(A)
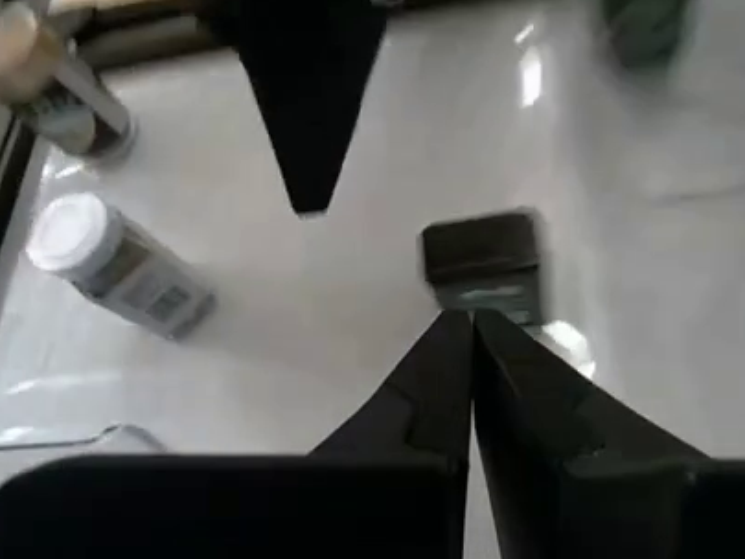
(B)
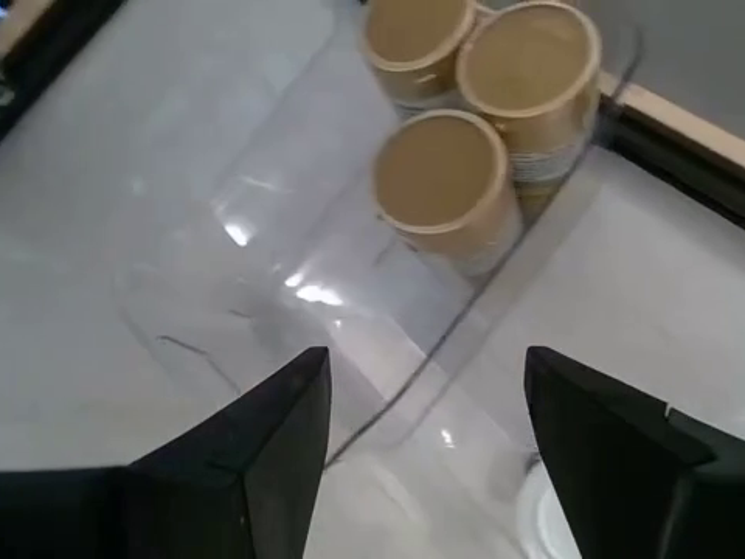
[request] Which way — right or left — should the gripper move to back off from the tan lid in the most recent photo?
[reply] Left
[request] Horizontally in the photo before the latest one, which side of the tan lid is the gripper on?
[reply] Right
